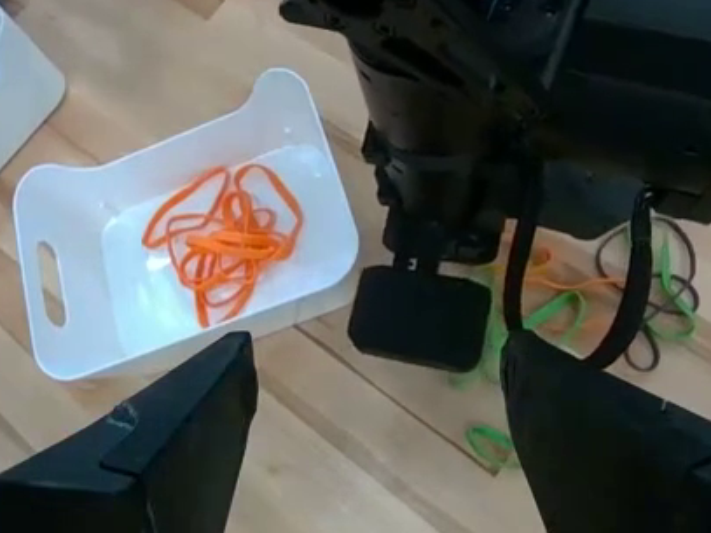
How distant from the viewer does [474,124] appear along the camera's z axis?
0.633 ft

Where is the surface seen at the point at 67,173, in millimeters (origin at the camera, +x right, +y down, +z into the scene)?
(-198, -63, 383)

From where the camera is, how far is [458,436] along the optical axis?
34.0 centimetres

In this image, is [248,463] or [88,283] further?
[88,283]

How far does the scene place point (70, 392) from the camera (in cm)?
39.0

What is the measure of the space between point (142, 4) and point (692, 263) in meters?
0.453

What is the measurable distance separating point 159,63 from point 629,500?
18.25 inches

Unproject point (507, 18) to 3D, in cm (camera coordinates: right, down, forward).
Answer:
(3.9, -6.4, 14.7)

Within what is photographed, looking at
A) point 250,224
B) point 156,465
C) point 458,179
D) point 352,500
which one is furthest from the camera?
point 250,224

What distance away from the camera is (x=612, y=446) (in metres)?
0.074

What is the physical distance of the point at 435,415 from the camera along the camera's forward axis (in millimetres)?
346

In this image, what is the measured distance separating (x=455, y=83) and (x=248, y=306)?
249mm

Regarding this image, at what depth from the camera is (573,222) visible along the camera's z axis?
25.2 centimetres

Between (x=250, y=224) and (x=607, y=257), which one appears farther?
(x=250, y=224)

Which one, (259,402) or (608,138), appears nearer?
(608,138)

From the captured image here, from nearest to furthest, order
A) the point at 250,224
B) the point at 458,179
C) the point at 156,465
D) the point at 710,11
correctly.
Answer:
the point at 156,465 < the point at 710,11 < the point at 458,179 < the point at 250,224

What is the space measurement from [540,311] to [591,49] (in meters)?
0.218

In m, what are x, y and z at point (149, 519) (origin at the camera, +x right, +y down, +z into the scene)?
(-0.021, 0.026, 0.057)

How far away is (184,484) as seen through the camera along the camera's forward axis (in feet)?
0.223

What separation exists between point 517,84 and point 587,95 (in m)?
0.024

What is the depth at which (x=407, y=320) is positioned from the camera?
0.258 meters

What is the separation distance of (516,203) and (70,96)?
1.253ft

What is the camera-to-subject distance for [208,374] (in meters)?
0.083
